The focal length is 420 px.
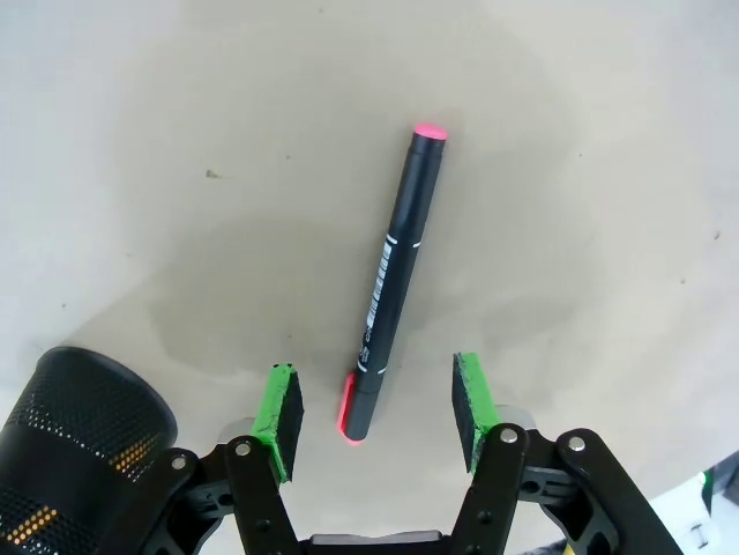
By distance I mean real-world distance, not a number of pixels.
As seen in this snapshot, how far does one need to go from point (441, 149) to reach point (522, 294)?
65 millimetres

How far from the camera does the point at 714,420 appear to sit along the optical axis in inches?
8.73

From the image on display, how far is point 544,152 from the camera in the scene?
0.376 ft

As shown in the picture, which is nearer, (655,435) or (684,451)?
(655,435)

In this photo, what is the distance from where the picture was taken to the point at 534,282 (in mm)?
142

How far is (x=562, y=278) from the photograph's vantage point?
5.57 inches

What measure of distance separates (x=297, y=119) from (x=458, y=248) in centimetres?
6.4

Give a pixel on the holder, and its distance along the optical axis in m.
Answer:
(81, 439), 0.122 m

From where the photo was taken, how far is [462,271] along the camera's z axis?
13.7cm

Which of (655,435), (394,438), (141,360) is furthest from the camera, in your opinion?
(655,435)

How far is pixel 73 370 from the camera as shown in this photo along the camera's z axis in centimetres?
14.1

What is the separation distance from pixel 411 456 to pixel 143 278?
148 mm

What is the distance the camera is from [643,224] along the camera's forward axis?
0.426 ft

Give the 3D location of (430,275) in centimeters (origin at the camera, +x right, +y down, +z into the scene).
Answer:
(2.0, -0.4, 13.8)

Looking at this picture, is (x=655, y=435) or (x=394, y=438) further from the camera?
(x=655, y=435)

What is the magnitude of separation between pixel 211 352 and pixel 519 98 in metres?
0.137

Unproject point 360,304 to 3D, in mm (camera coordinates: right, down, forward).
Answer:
(-3, 6, 143)

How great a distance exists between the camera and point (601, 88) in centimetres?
10.3
